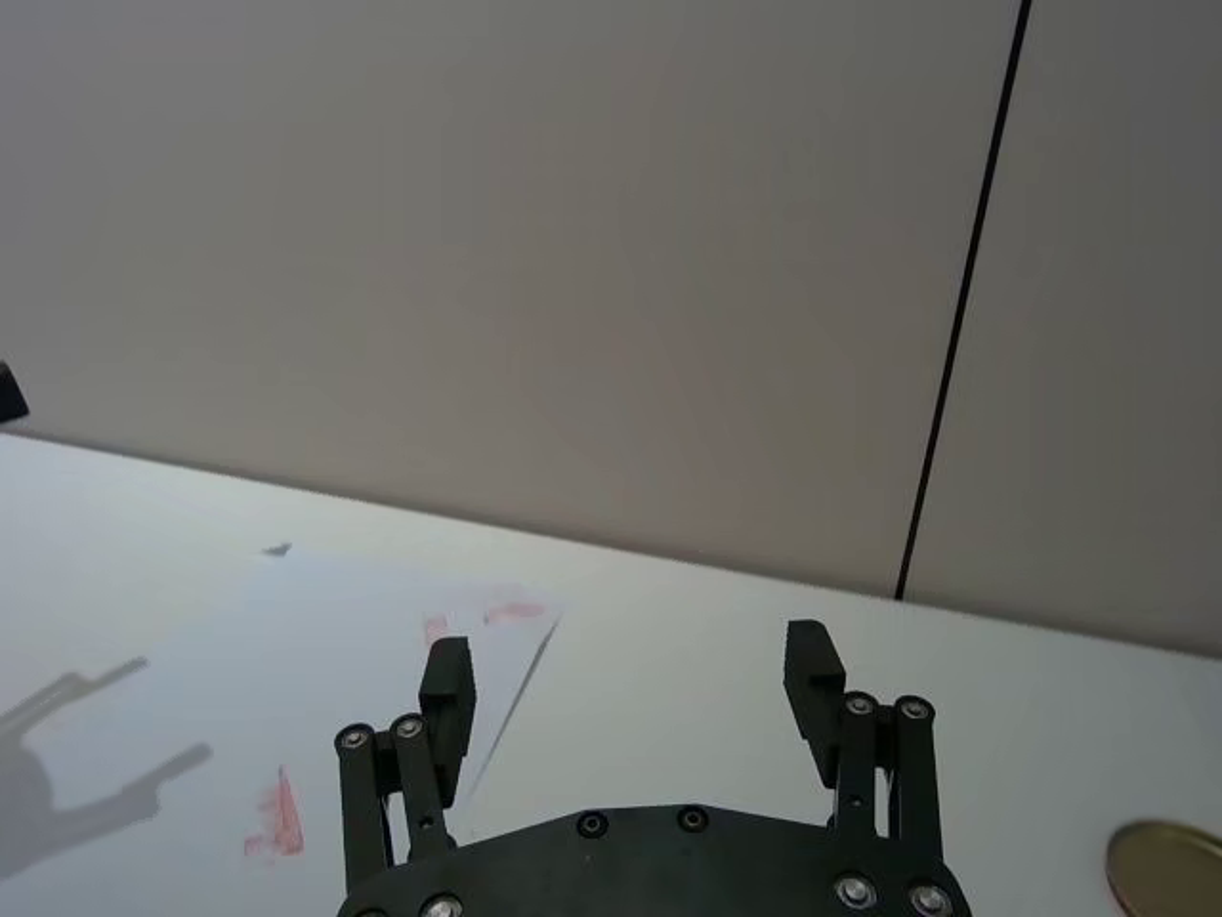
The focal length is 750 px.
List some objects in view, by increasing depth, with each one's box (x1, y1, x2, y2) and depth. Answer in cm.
black plastic part: [418, 638, 475, 808], 14.9 cm
white paper sheet: [0, 548, 559, 917], 35.1 cm

